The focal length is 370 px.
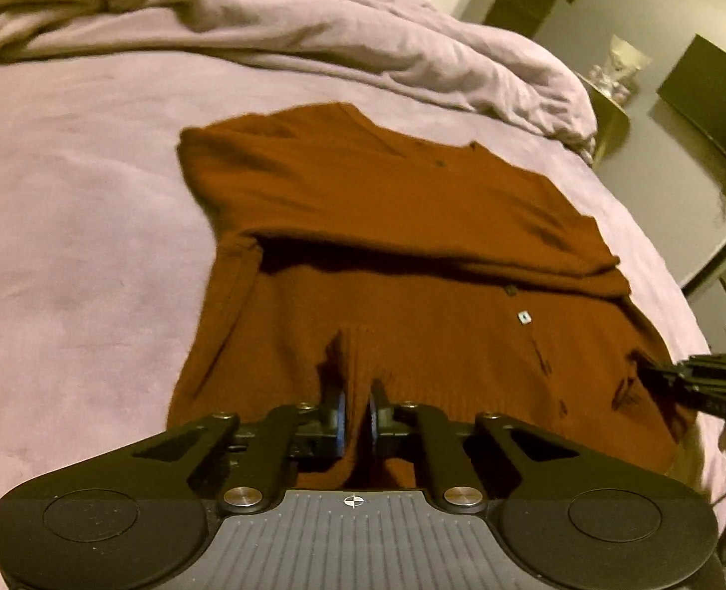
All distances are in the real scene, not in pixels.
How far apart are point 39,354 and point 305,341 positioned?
0.134 meters

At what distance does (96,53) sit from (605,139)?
242.9cm

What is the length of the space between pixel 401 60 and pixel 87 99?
1.447ft

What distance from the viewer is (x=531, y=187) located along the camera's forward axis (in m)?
0.438

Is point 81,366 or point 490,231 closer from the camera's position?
point 81,366

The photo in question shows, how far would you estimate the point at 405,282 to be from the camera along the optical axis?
0.231 m

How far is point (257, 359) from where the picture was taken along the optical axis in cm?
15.9

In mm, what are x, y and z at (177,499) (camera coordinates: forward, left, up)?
(54, 34, -37)

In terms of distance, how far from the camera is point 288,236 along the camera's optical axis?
0.646 feet

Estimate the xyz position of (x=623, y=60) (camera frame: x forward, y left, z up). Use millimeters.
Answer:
(1402, -1503, 1334)

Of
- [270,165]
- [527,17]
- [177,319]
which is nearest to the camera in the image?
[177,319]

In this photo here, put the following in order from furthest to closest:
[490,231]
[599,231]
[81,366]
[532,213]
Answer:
[599,231] > [532,213] > [490,231] > [81,366]

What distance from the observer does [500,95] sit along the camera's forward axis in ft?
1.962

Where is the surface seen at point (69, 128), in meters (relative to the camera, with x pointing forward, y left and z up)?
(0.223, 0.253, 0.146)

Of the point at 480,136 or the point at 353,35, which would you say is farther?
the point at 480,136

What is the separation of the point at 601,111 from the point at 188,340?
2531 millimetres

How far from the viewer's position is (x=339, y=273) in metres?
0.212

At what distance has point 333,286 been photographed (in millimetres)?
204

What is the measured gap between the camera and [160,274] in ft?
0.602

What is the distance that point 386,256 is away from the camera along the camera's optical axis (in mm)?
238

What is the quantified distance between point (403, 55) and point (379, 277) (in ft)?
1.471

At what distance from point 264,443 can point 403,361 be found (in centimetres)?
12.2

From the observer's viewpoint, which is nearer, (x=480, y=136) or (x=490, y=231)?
(x=490, y=231)
